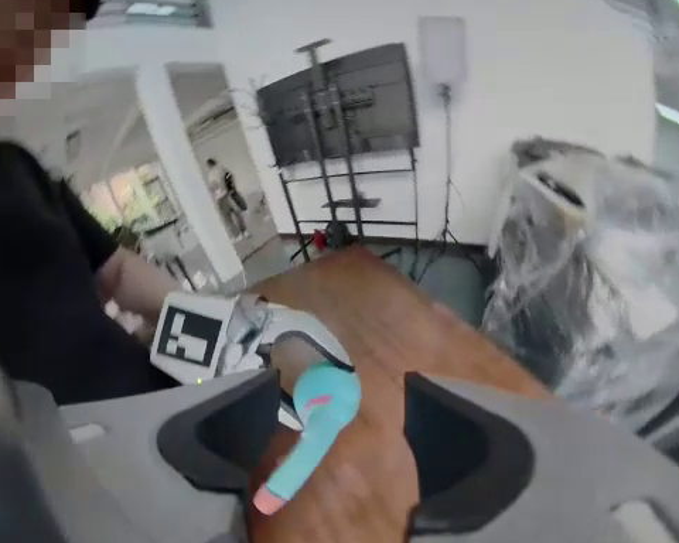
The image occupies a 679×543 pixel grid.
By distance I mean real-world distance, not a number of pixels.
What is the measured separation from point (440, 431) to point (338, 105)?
1.539 metres

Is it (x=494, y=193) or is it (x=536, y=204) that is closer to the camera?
(x=536, y=204)

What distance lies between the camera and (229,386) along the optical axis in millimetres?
68

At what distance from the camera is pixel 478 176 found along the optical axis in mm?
1281

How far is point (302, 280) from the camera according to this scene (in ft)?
2.289

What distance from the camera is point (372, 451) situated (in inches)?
11.23

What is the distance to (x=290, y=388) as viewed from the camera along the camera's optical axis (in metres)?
0.399

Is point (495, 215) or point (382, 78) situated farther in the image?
point (495, 215)

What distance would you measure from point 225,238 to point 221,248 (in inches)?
4.49

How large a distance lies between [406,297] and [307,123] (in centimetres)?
141.0

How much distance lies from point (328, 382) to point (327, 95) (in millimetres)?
1552

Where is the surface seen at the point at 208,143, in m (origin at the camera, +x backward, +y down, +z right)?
(-3.747, -2.732, -2.823)

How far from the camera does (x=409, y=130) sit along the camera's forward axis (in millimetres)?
1171

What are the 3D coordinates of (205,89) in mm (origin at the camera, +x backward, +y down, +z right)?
(-2125, -2518, -1876)

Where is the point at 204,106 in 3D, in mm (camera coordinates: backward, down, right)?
(-2728, -2800, -2323)

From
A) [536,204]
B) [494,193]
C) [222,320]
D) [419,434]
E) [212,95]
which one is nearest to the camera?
[419,434]

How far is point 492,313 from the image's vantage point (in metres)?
0.538

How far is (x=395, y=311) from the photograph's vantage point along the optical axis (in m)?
0.521

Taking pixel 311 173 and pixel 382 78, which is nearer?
pixel 382 78

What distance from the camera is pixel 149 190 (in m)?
3.734

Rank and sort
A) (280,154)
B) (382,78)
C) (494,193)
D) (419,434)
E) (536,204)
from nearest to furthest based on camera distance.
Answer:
(419,434), (536,204), (382,78), (494,193), (280,154)

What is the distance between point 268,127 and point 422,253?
5.362 feet

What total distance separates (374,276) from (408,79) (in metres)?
1.258
